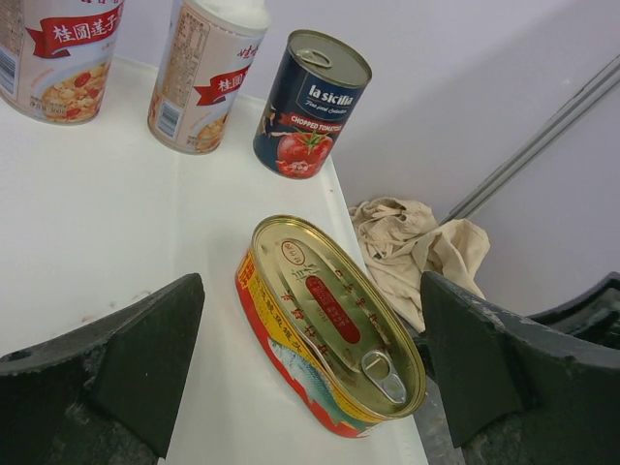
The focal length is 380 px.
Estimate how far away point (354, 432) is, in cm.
22.2
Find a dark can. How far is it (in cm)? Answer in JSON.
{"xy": [324, 77], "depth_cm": 28.8}
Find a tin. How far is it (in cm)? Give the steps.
Pixel: (324, 325)
Endpoints: (254, 234), (394, 418)
Size in the image = √((394 - 254)² + (418 - 234)²) = 231 px
True size ≈ 13.6 cm
Depth = focal length × true size / size in the image = 380 × 13.6 / 231 = 22.4 cm
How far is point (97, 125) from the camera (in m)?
0.292
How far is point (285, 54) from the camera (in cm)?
30.1
